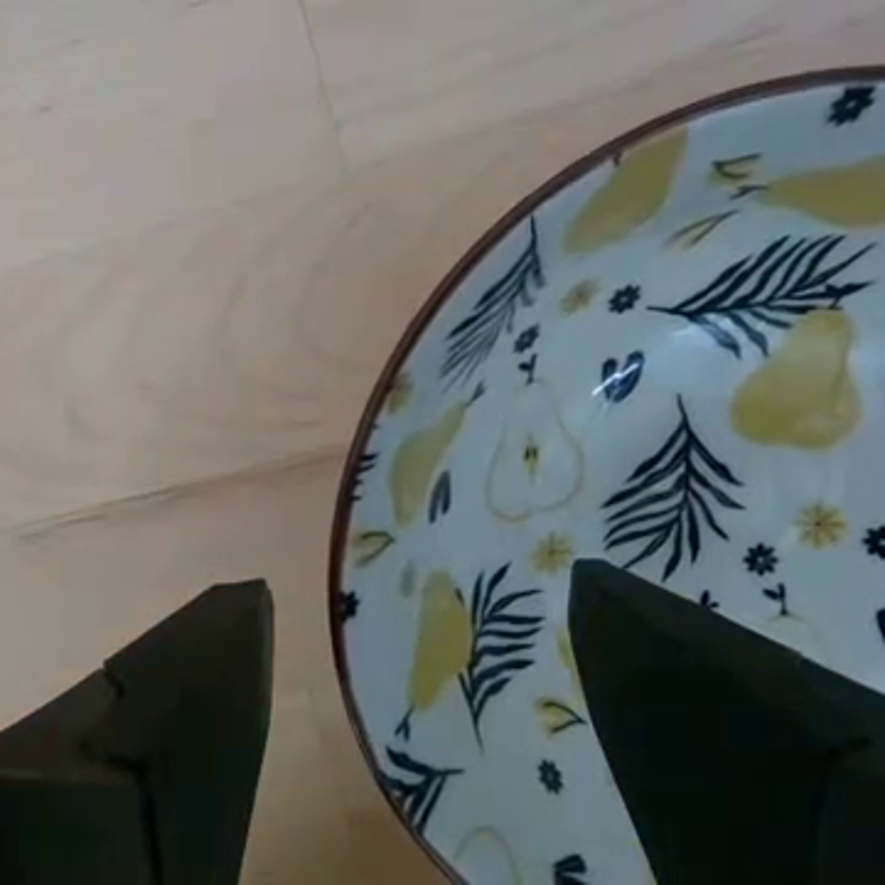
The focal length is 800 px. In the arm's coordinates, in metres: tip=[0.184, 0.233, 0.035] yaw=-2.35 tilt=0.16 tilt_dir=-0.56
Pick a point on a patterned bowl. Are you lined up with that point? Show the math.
Patterned bowl: at (753, 382)
Where the gripper would land: (414, 584)
Gap right in the image ≈ 0.058 m
Gap up in the image ≈ 0.025 m
Image right, in the arm's axes = (cos(yaw), sin(yaw)) = (cos(-2.35), sin(-2.35)) = (-0.703, -0.711)
Image up, in the arm's axes = (-sin(yaw), cos(yaw)) = (0.711, -0.703)
Move = gap right × image right + gap up × image up = 0.058 × (-0.703, -0.711) + 0.025 × (0.711, -0.703) = (-0.023, -0.059) m
New position = tip + move = (0.184, 0.233) + (-0.023, -0.059) = (0.161, 0.174) m
Distance to move = √((-0.023)² + (-0.059)²) = 0.063 m
Lined up (within 0.02 m)? 0.063 ≥ 0.02, so no
